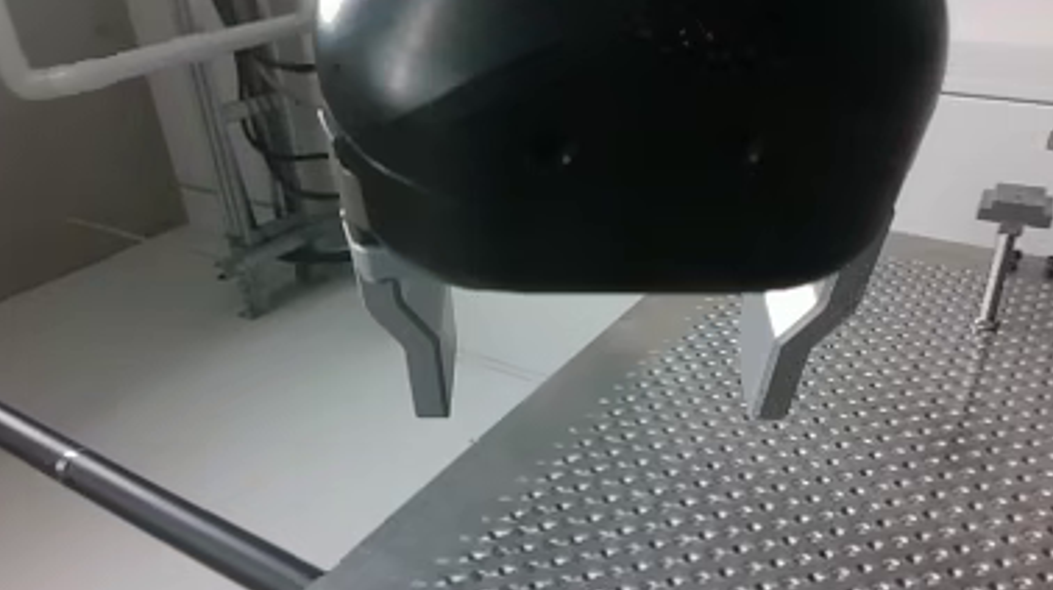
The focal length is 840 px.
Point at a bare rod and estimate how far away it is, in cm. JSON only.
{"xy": [118, 485], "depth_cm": 56.9}
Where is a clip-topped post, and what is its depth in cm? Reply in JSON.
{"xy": [1012, 232], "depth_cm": 59.6}
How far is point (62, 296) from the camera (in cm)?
239.1
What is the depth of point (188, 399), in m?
1.92
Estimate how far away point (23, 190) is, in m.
2.36
